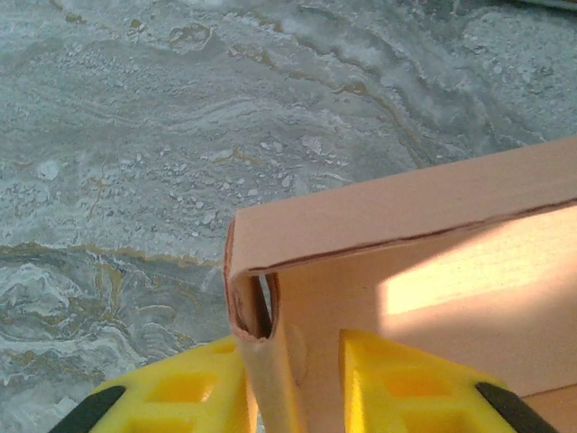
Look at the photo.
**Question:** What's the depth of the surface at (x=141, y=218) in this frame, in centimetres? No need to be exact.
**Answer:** Approximately 16 centimetres

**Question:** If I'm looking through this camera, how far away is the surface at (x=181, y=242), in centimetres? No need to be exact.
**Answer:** Approximately 16 centimetres

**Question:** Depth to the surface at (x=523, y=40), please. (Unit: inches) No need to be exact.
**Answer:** Approximately 6 inches

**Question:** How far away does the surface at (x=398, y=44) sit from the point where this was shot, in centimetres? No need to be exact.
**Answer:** Approximately 17 centimetres

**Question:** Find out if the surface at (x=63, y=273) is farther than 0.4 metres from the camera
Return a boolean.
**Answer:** False

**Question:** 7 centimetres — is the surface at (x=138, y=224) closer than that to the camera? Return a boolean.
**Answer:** False

